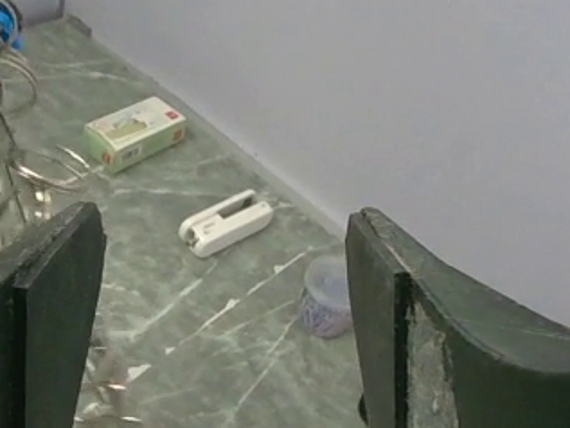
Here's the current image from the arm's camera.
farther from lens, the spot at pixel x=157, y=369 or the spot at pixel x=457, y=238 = spot at pixel x=457, y=238
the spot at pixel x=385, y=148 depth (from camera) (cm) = 75.7
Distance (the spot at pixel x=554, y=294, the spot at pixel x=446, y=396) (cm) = 68.0
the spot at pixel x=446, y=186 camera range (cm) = 73.1
